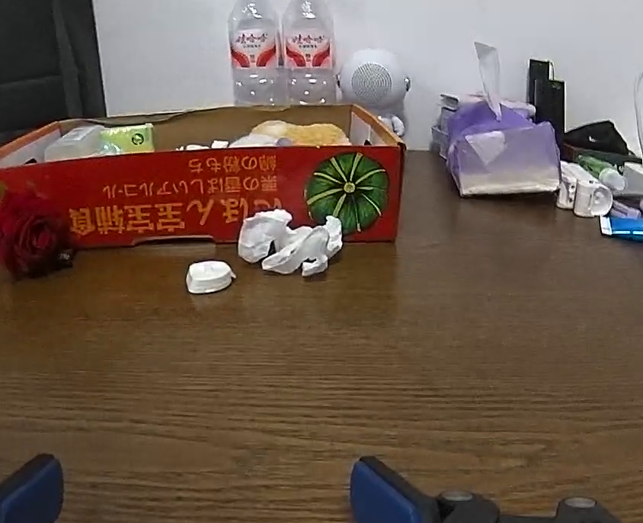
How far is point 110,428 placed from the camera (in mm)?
211

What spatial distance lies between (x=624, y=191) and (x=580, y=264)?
0.721ft

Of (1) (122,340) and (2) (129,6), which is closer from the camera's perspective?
(1) (122,340)

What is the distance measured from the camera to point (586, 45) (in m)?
0.676

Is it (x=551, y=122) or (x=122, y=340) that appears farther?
(x=551, y=122)

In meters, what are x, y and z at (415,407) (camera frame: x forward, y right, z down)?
(0.234, 0.041, 0.061)

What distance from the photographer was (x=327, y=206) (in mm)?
391

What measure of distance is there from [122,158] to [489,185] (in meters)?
0.328

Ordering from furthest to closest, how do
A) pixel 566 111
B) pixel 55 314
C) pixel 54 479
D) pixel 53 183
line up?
pixel 566 111 → pixel 53 183 → pixel 55 314 → pixel 54 479

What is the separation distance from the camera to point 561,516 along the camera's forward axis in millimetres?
83

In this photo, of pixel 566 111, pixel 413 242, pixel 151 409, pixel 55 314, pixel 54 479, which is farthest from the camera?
pixel 566 111

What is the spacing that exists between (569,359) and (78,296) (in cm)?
28.3

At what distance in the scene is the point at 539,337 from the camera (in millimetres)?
291

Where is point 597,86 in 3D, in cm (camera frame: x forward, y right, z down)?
(69.7, 39.1, -24.7)

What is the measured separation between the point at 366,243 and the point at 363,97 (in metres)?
0.300

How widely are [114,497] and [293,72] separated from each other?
0.560m

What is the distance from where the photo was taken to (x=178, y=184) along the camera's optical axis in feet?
1.228

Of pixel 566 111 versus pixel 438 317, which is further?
pixel 566 111

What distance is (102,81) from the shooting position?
69.2 cm

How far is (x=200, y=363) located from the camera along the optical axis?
25.9 cm

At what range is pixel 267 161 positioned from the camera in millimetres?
373

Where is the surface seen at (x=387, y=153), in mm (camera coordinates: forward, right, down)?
(378, 46, -73)
